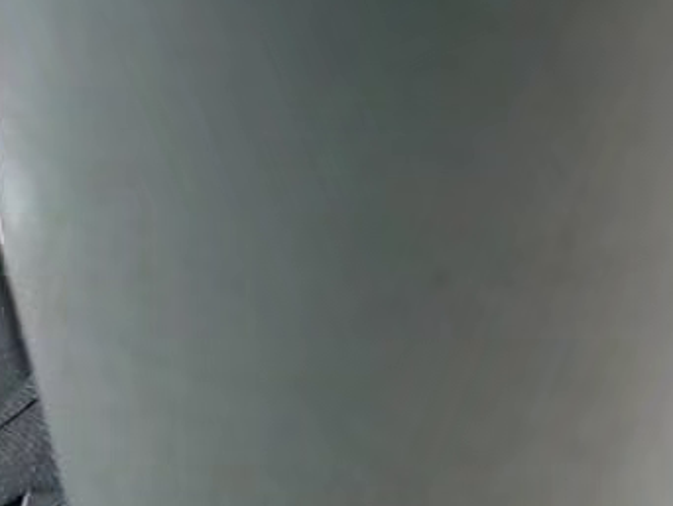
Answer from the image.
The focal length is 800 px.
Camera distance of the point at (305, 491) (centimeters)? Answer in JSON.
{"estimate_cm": 5.3}
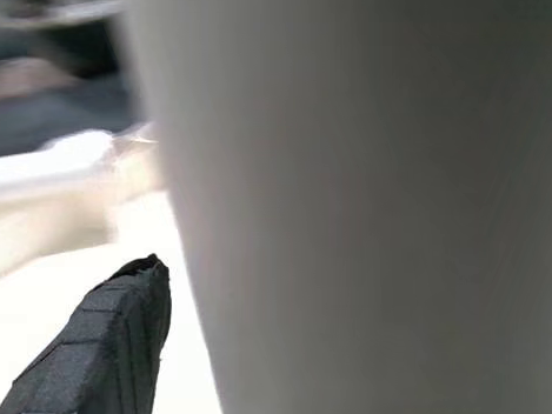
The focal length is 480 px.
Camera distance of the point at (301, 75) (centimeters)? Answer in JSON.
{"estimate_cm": 4.2}
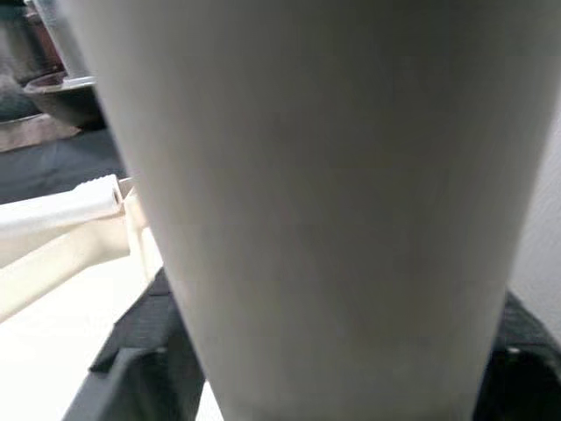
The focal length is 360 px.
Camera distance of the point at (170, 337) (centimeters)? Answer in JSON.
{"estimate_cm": 6.2}
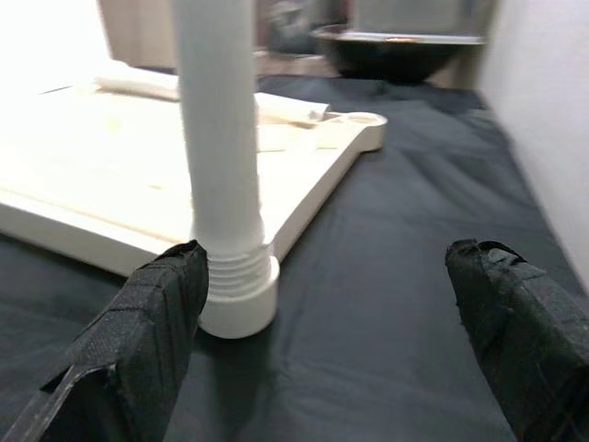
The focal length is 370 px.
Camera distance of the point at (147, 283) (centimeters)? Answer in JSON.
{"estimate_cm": 7.8}
